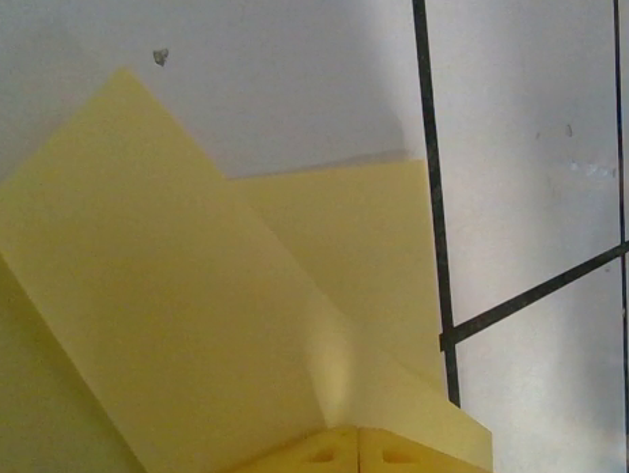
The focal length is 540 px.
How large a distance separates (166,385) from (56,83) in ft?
0.131

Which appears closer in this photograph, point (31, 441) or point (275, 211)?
point (31, 441)

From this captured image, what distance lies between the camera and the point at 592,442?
0.167 meters

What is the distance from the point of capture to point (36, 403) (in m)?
0.064

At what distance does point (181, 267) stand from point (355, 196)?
0.117ft

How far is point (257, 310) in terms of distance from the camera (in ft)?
0.266

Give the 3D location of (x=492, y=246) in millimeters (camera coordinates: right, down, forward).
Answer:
(42, 2, 125)

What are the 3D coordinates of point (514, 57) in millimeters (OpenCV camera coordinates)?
(48, -43, 129)

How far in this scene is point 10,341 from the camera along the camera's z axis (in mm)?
62

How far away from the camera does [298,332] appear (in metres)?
0.086

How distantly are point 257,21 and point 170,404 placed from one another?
57mm

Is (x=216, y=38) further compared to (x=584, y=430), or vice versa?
(x=584, y=430)

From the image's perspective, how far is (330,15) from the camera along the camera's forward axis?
9.2 centimetres

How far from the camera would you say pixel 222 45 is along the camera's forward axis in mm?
79

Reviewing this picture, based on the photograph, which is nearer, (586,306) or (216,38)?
(216,38)

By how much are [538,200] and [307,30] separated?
0.082 meters

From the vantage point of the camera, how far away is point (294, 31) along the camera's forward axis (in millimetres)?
87

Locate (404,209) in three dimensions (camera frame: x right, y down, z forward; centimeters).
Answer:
(1.8, -0.5, 10.5)

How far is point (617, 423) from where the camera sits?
179 millimetres

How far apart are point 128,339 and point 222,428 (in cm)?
2.0

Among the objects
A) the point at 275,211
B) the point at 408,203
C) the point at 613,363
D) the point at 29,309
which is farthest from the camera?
the point at 613,363

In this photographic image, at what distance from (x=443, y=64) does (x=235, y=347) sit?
7.2 centimetres

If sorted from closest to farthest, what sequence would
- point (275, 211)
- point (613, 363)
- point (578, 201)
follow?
1. point (275, 211)
2. point (578, 201)
3. point (613, 363)
